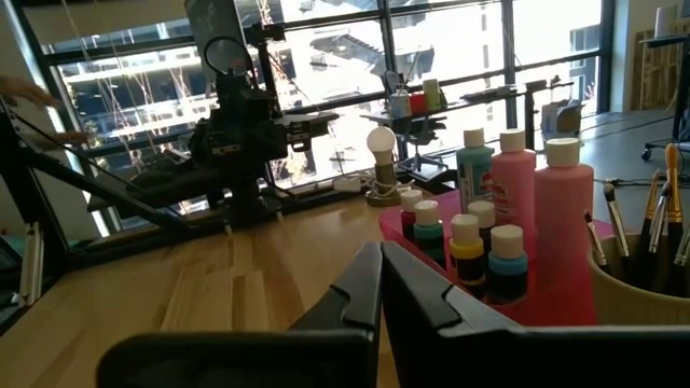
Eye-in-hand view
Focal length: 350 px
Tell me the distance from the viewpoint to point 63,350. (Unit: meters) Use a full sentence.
The depth of point 63,350 is 0.420 m.
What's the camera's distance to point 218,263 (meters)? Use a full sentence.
In camera coordinates, point 218,263 has a depth of 0.582 m.
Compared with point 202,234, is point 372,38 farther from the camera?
Yes
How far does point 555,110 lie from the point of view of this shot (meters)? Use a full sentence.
From the lens, point 555,110 is about 4.078 m away.
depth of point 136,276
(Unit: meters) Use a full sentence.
Looking through the camera, point 136,276 is about 0.587 m away.
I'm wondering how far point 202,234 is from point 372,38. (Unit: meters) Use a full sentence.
The direct distance between point 372,38 and point 202,234 works out to 3.387 m.
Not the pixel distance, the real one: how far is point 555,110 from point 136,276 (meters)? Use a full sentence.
Measured point to point, point 555,110 and point 136,276 are 4.594 m apart.
